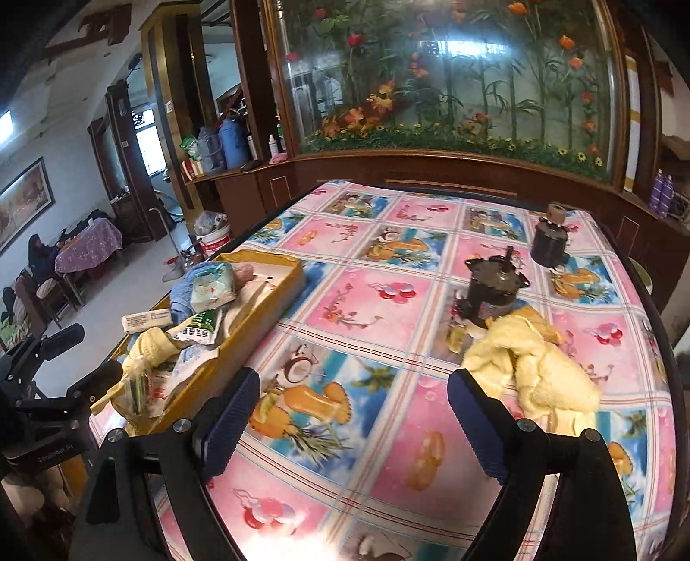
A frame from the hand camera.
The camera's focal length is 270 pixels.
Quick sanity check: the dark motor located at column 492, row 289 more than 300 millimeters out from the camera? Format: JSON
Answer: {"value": false}
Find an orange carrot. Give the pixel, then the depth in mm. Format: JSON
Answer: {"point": null, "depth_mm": null}
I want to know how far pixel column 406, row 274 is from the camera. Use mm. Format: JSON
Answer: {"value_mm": 364}
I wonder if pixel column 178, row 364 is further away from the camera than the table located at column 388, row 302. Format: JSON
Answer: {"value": false}
